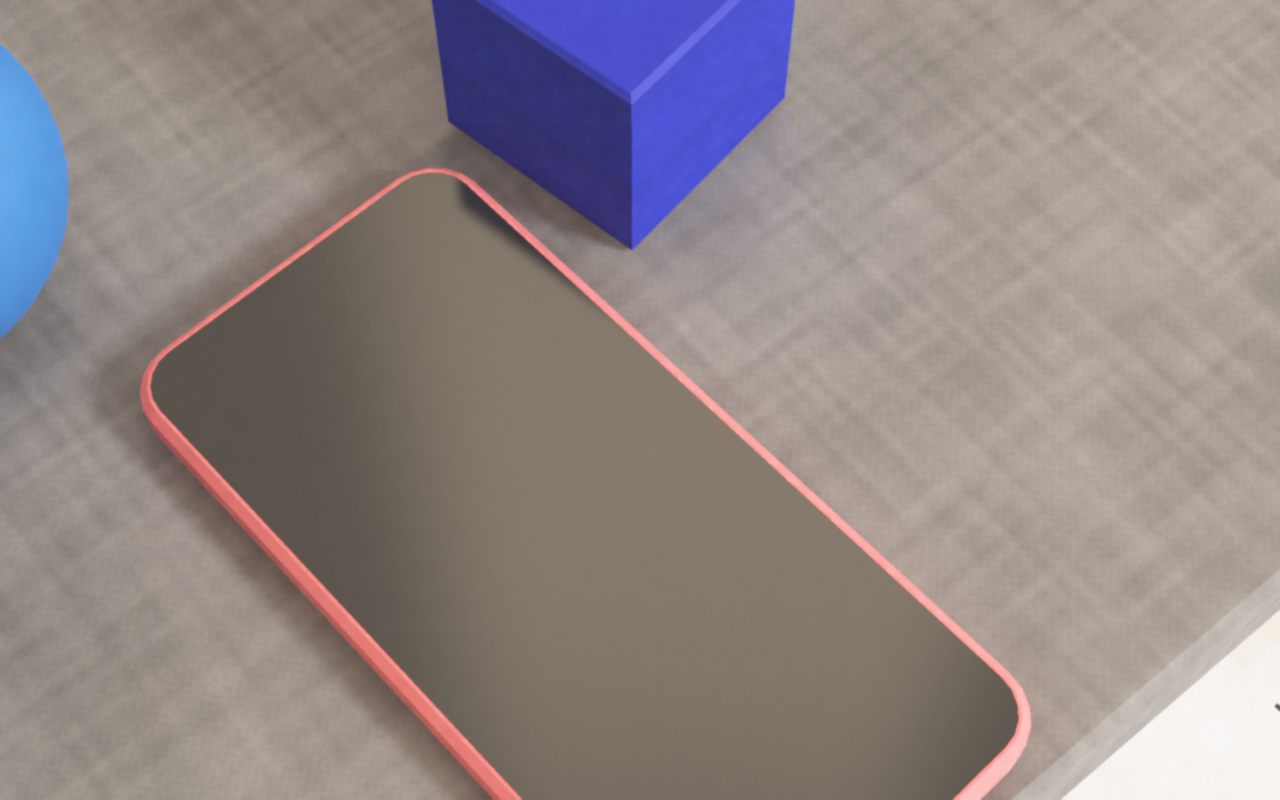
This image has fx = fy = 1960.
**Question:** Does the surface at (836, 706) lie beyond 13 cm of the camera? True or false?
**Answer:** true

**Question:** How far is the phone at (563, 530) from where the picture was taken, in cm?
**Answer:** Estimated at 31.1 cm.

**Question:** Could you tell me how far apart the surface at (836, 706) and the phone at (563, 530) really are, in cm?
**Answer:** Approximately 5.1 cm.

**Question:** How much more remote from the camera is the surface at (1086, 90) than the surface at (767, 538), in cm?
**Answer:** Something like 5.3 cm.

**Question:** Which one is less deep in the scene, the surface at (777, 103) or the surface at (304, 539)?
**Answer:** The surface at (304, 539) sits closer.

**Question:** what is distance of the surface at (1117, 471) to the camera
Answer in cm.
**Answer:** Roughly 32.6 cm.

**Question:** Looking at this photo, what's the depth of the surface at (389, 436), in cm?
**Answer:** Looks like 31.9 cm.

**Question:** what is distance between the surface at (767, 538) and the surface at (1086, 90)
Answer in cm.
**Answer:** Looks like 11.4 cm.

